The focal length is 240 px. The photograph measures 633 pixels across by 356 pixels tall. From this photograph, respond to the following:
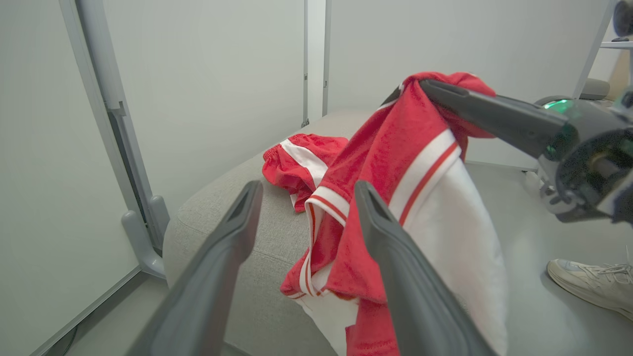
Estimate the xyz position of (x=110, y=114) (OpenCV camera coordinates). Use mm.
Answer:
(-472, -127, 536)

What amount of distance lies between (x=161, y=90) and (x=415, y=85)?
0.691 m

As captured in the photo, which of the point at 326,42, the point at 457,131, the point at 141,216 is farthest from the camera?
the point at 326,42

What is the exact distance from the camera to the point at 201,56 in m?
0.724

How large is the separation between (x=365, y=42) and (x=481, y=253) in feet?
4.105

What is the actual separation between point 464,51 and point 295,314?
1.208 m

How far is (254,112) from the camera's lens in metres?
1.029

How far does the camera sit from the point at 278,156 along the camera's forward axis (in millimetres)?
452

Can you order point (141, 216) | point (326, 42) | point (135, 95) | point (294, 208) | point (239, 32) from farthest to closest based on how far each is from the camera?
point (326, 42) → point (239, 32) → point (141, 216) → point (135, 95) → point (294, 208)

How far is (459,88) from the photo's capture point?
15.2 centimetres

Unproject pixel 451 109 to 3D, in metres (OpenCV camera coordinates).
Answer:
(0.087, -0.040, 0.155)

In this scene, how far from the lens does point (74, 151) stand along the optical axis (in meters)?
0.475

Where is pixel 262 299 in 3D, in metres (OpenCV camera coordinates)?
(-0.079, 0.188, 0.350)

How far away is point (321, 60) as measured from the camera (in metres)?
1.308

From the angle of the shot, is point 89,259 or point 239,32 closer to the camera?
point 89,259

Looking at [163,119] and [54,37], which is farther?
[163,119]

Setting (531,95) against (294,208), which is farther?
(531,95)

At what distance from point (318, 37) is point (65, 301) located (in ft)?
4.497

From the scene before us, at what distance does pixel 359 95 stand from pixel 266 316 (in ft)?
3.816

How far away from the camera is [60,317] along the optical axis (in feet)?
1.588

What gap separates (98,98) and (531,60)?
145.6cm

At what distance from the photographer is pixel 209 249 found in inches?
2.81

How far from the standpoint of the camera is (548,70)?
0.946m
